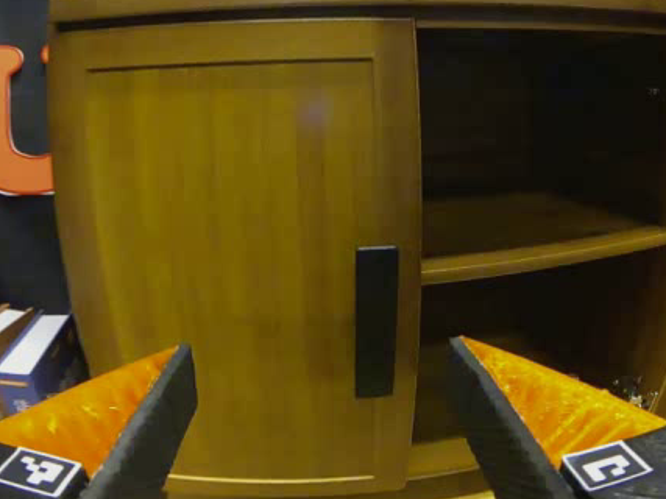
**Question:** Let me check the distance from the bare shelf seen at (x=538, y=237) to pixel (x=164, y=262).
**Answer:** About 12.7 inches

**Question:** What distance is the dark vertical handle seen at (x=376, y=318) from the camera at?
**Answer:** About 13.9 inches

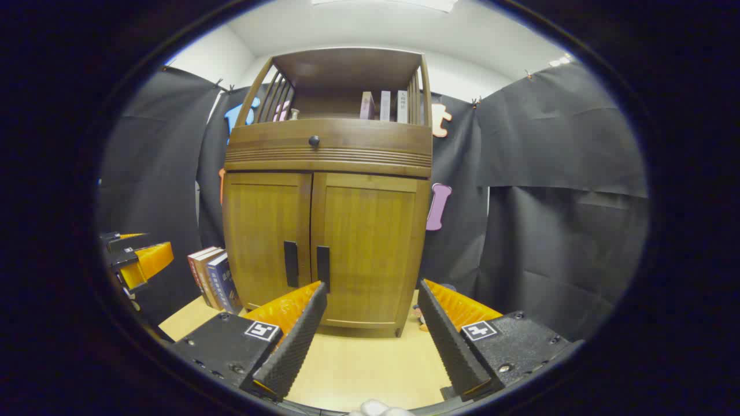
**Question:** Let me check the distance from the round knob seen at (x=313, y=140) to the brown wooden shoe cabinet seen at (x=329, y=162).
**Answer:** About 2.8 inches

**Question:** What distance is the brown wooden shoe cabinet seen at (x=329, y=162) from the camera at?
**Answer:** About 16.1 inches

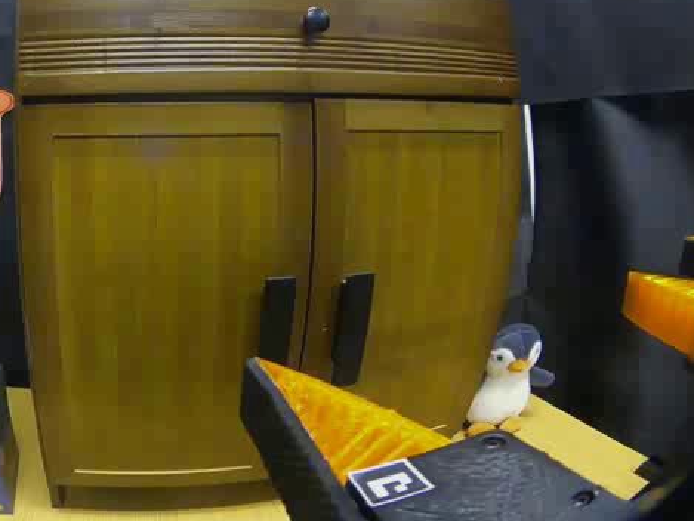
**Question:** Let me check the distance from pixel (x=307, y=212) to the round knob seen at (x=315, y=19).
**Answer:** About 7.9 inches

**Question:** What distance is the round knob seen at (x=315, y=19) from the camera at?
**Answer:** About 15.1 inches

